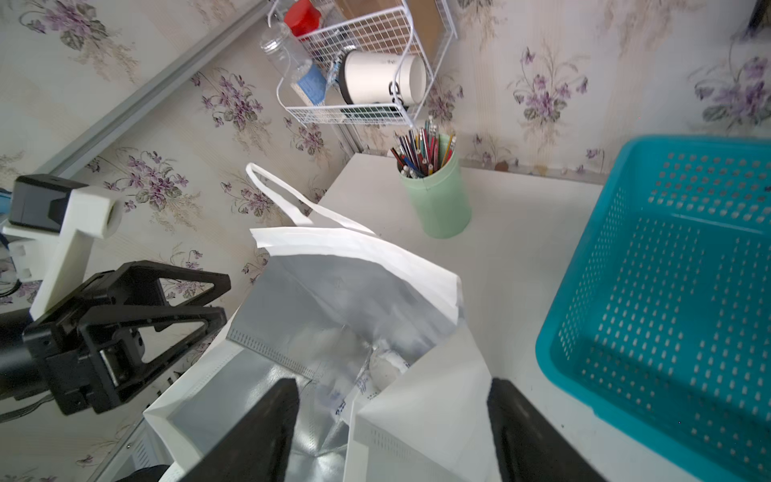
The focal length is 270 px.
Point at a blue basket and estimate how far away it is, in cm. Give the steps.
Pixel: (654, 344)
Opposite edges: (653, 136), (653, 450)
Span in the image = 450 − 136 = 314 px
Physical span ≈ 35.2 cm
Distance from the camera = focal length × physical span / span in the image = 270 × 35.2 / 314 = 30.3 cm
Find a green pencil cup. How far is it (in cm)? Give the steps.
Pixel: (437, 193)
Opposite edges: (415, 210), (464, 189)
Span in the image = √((464 − 415)² + (210 − 189)²) = 53 px
Physical span ≈ 9.2 cm
Distance from the camera = focal length × physical span / span in the image = 270 × 9.2 / 53 = 46.9 cm
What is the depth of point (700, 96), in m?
0.362
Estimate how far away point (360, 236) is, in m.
0.220
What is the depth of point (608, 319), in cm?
36.2
